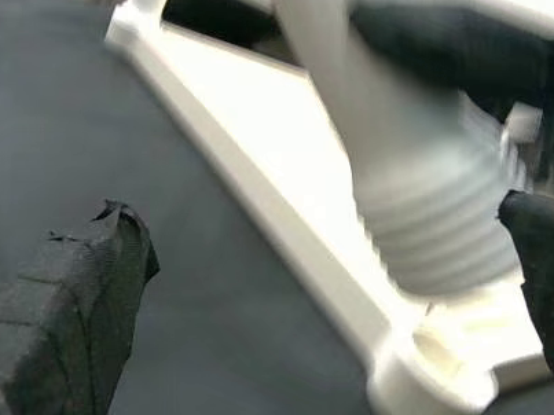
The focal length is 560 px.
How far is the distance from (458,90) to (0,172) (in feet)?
0.71

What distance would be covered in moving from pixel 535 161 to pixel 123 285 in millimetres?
139

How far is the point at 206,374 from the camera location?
22.4cm

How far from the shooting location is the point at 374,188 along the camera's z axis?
0.18m

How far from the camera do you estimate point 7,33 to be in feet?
1.37

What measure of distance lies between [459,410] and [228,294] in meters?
0.12

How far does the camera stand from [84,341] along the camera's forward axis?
2.95 inches

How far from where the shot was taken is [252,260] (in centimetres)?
31.3

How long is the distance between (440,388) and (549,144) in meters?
0.14

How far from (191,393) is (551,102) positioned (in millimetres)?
160

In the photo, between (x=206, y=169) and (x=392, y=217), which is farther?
(x=206, y=169)

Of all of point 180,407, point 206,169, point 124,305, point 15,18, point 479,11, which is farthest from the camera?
point 15,18

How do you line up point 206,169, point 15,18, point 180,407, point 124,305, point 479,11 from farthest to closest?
1. point 15,18
2. point 206,169
3. point 180,407
4. point 479,11
5. point 124,305

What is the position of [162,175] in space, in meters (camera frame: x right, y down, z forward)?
(-0.071, -0.021, 0.348)

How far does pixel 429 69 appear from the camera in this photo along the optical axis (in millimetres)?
159

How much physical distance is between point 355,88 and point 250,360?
0.427 ft

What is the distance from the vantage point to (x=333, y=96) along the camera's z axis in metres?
0.18

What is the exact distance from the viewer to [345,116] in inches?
6.98

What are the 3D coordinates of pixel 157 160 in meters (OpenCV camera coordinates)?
(-0.077, -0.031, 0.361)

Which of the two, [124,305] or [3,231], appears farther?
[3,231]

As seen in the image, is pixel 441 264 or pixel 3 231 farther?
pixel 3 231

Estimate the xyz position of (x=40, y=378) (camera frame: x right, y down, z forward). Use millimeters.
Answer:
(-27, 19, 65)

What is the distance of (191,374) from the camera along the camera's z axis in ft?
0.72
